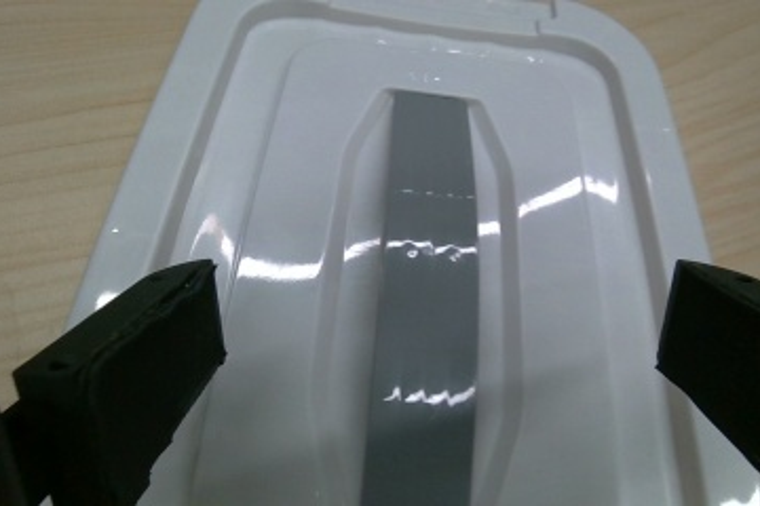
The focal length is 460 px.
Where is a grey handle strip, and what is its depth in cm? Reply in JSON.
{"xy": [421, 424], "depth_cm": 10.6}
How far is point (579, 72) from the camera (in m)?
0.177
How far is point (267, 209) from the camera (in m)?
0.137
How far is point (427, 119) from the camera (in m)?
0.145
